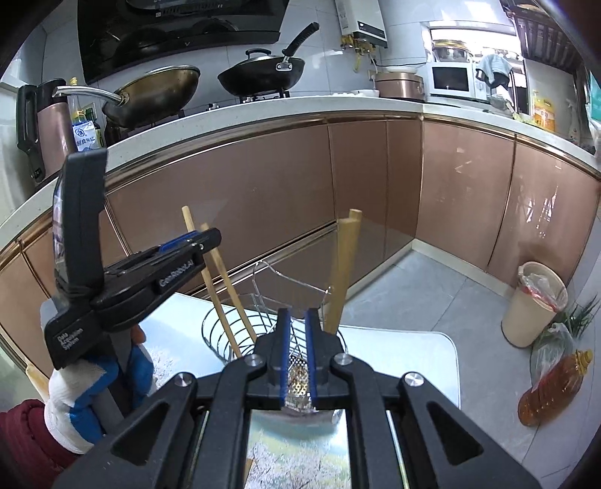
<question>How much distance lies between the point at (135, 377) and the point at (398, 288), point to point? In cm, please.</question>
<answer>I get 106 centimetres.</answer>
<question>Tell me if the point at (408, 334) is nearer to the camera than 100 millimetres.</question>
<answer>no</answer>
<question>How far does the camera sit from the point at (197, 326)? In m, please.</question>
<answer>Looks like 0.38 metres.</answer>
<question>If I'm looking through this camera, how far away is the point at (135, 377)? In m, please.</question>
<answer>Maybe 0.11 metres.</answer>
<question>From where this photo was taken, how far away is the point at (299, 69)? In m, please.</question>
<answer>Somewhere near 0.60 metres.</answer>
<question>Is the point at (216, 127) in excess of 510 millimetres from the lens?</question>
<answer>no</answer>
